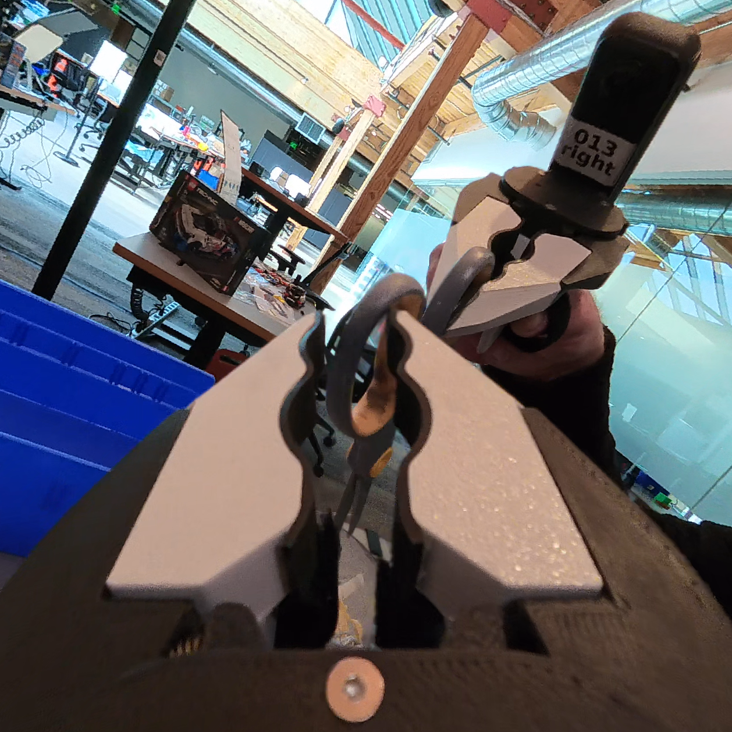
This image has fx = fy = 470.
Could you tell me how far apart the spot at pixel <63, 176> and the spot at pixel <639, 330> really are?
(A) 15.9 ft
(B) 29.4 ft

A

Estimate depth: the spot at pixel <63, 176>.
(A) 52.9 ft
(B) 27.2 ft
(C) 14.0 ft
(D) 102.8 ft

C

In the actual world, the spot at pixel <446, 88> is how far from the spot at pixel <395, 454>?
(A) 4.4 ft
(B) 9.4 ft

B

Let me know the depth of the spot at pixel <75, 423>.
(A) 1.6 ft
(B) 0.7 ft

A

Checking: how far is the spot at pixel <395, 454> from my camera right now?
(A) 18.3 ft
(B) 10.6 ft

B

